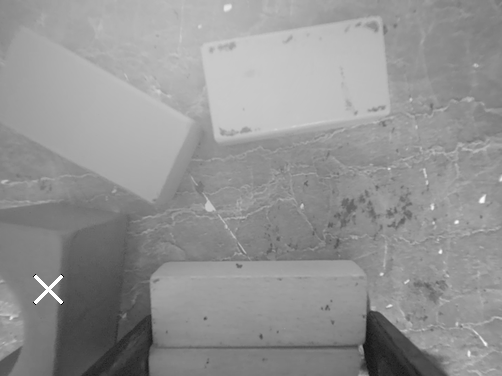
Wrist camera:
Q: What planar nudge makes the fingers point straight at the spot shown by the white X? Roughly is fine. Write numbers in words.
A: six centimetres left and four centimetres up
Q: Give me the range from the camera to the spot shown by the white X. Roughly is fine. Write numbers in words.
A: six centimetres
